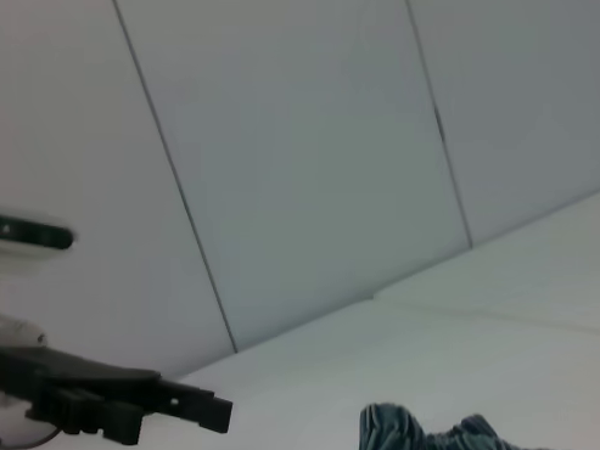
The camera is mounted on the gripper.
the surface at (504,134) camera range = 43 inches
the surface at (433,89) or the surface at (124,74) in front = the surface at (124,74)
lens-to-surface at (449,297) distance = 34 inches
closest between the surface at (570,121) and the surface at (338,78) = the surface at (338,78)
